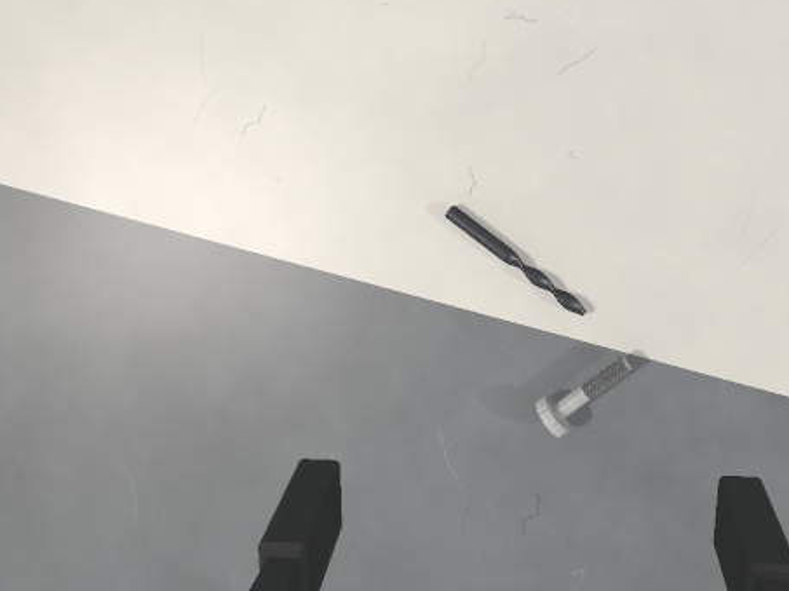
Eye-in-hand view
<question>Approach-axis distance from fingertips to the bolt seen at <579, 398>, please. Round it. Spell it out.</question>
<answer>nineteen centimetres</answer>
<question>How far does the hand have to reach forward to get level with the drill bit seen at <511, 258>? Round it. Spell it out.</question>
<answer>twenty-one centimetres</answer>
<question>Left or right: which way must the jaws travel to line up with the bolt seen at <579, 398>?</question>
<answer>right</answer>
